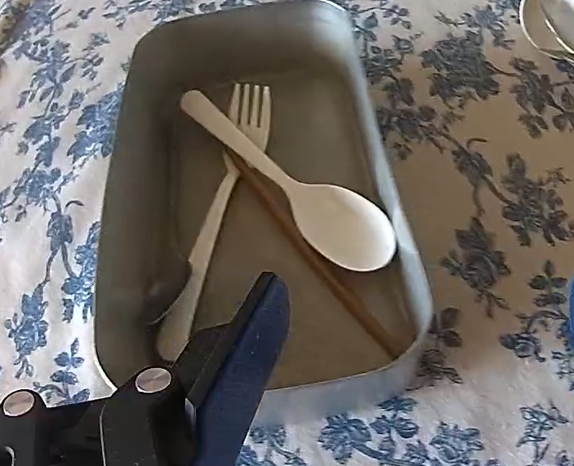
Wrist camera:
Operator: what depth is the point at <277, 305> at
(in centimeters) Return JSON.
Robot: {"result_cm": 11.9}
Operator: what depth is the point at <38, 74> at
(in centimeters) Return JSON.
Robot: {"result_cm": 35.7}
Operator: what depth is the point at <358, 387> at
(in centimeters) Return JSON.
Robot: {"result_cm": 16.7}
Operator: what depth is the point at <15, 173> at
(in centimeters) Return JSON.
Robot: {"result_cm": 30.3}
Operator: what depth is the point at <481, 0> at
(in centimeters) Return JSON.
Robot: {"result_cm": 33.2}
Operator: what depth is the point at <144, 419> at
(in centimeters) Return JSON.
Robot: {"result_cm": 8.0}
